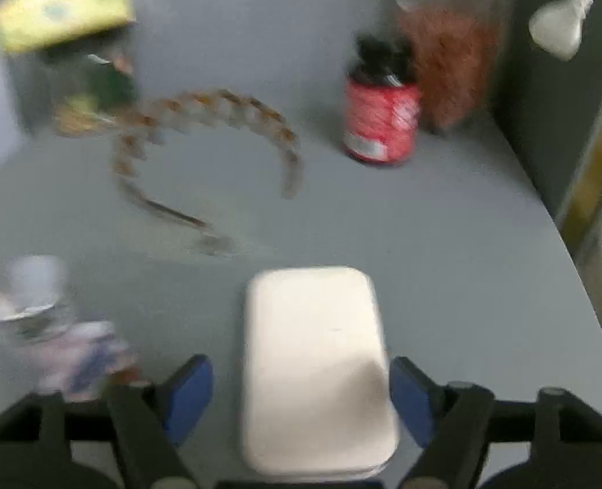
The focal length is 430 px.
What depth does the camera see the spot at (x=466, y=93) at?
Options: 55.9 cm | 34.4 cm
34.4 cm
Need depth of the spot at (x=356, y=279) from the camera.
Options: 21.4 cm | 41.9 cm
21.4 cm
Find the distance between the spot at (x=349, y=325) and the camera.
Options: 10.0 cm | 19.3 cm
19.3 cm
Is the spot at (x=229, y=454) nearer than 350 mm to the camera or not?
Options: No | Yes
Yes
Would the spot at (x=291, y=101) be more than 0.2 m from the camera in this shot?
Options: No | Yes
Yes
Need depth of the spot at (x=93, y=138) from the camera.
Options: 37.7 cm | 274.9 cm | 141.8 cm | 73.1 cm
37.7 cm
